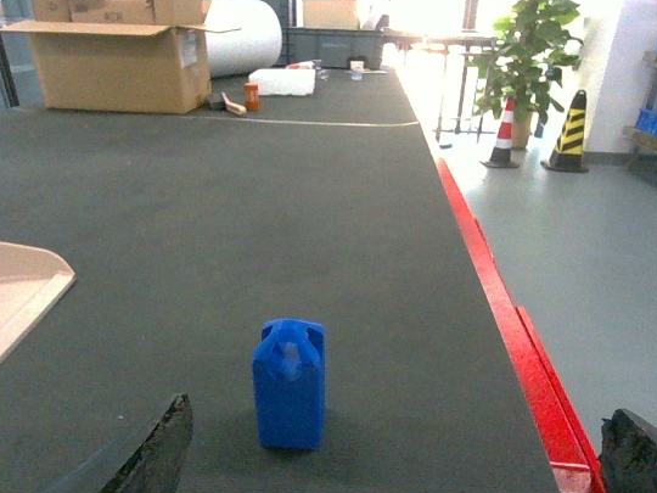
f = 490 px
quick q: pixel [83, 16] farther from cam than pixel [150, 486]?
Yes

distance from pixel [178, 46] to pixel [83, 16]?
0.284 meters

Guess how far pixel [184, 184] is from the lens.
0.906 meters

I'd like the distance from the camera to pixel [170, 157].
1.061 meters

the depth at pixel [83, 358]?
0.436 meters

